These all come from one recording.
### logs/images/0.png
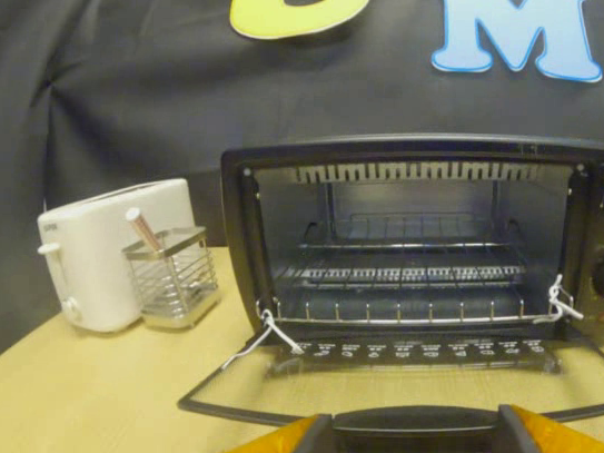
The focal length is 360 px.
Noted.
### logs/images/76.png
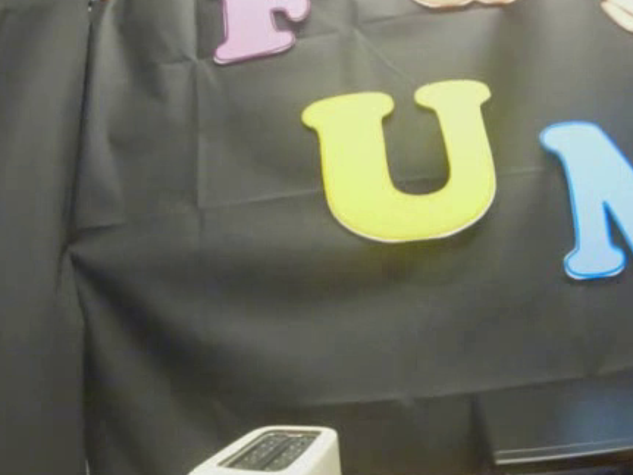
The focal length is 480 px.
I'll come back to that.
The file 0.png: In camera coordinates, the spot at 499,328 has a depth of 10.5 in.
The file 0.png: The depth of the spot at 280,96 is 25.7 in.
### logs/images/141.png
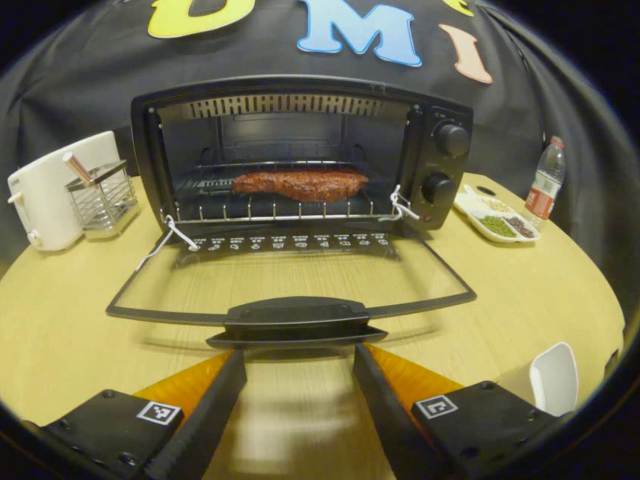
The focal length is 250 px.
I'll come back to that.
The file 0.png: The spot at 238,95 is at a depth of 26.3 in.
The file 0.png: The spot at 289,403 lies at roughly 10.1 in from the camera.
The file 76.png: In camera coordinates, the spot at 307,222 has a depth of 33.4 in.
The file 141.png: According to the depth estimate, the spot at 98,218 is 9.8 in from the camera.
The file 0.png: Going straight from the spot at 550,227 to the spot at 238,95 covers 24.3 in.
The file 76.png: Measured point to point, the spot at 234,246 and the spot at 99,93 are 22.6 in apart.
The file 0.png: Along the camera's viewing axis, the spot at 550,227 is 10.3 in out.
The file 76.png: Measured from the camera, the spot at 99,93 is 39.4 in away.
